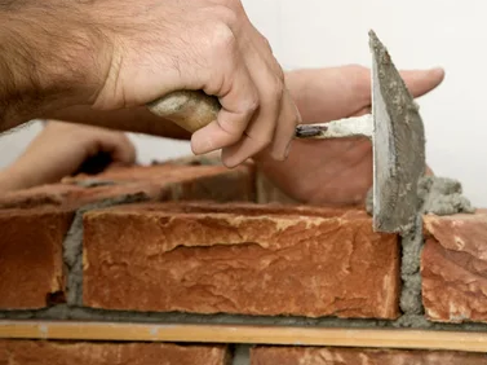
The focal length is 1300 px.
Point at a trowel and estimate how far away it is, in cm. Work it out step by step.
Location: (377, 127)
Edges: (150, 104), (424, 155)
Size in pixels = √((424 - 150)² + (155 - 104)²) = 279 px
Actual size ≈ 18.5 cm
Distance from the camera = focal length × actual size / size in pixels = 1300 × 18.5 / 279 = 86.2 cm
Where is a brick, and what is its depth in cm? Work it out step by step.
Location: (240, 260)
Edges: (85, 255), (398, 268)
Size in pixels = √((398 - 85)² + (268 - 255)²) = 313 px
Actual size ≈ 21.6 cm
Distance from the camera = focal length × actual size / size in pixels = 1300 × 21.6 / 313 = 89.7 cm
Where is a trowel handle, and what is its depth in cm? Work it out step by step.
Location: (208, 110)
Edges: (146, 105), (368, 133)
Size in pixels = √((368 - 146)² + (133 - 105)²) = 224 px
Actual size ≈ 14.6 cm
Distance from the camera = focal length × actual size / size in pixels = 1300 × 14.6 / 224 = 84.7 cm
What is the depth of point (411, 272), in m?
0.892
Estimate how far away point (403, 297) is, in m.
0.893
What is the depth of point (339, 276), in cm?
88.8
